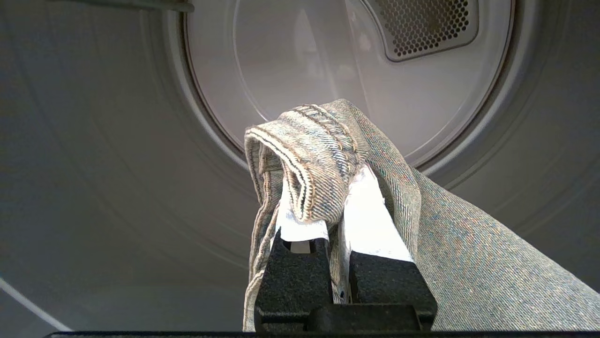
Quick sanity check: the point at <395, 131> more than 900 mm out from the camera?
nope
